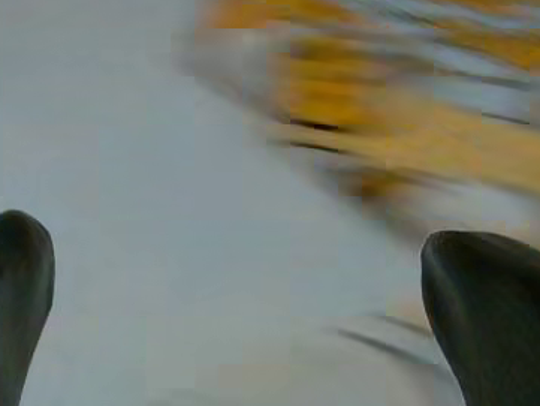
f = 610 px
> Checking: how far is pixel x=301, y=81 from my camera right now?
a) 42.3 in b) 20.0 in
b)
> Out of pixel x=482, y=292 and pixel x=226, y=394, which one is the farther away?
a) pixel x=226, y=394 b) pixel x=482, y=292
a)
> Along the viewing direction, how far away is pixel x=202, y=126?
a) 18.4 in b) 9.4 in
a)
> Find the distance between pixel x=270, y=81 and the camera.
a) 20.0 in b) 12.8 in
a)
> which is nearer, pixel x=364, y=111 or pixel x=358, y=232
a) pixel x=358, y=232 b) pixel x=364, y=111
a)
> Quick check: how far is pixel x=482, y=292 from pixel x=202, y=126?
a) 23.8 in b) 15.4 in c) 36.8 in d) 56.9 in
b)
